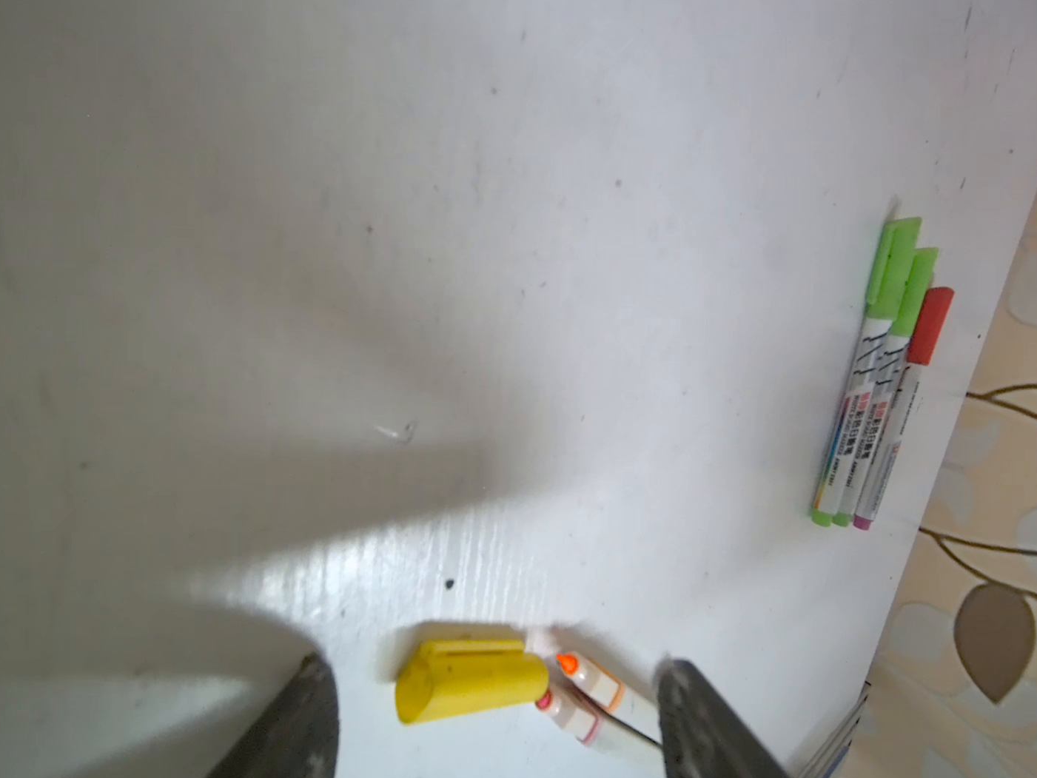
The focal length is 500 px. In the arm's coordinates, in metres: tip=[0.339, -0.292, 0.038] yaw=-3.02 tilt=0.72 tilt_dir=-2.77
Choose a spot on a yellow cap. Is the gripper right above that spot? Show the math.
Yellow cap: at (460, 677)
Spot straight below the gripper: (429, 625)
Error right in the picture ~ 0.003 m
Error up in the picture ~ -0.009 m
Picture right, in the arm's axes = (cos(yaw), sin(yaw)) = (cos(-3.02), sin(-3.02)) = (-0.993, -0.121)
Picture up, in the arm's axes = (-sin(yaw), cos(yaw)) = (0.121, -0.993)
Move = error right * picture right + error up * picture up = 0.003 * (-0.993, -0.121) + (-0.009) * (0.121, -0.993) = (-0.004, 0.009) m
Target = tip + move = (0.339, -0.292) + (-0.004, 0.009) = (0.335, -0.283) m
Length of the move = sqrt((-0.004)**2 + 0.009**2) = 0.010 m
Lined up (within 0.02 m)? 0.010 < 0.02, so yes
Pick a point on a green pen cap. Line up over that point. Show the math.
Green pen cap: at (924, 261)
Spot straight below the gripper: (429, 625)
Error right in the picture ~ 0.274 m
Error up in the picture ~ 0.068 m
Picture right, in the arm's axes = (cos(yaw), sin(yaw)) = (cos(-3.02), sin(-3.02)) = (-0.993, -0.121)
Picture up, in the arm's axes = (-sin(yaw), cos(yaw)) = (0.121, -0.993)
Move = error right * picture right + error up * picture up = 0.274 * (-0.993, -0.121) + 0.068 * (0.121, -0.993) = (-0.264, -0.101) m
Target = tip + move = (0.339, -0.292) + (-0.264, -0.101) = (0.075, -0.393) m
Length of the move = sqrt((-0.264)**2 + (-0.101)**2) = 0.283 m
Lined up before moving (within 0.02 m)? 0.283 >= 0.02, so no
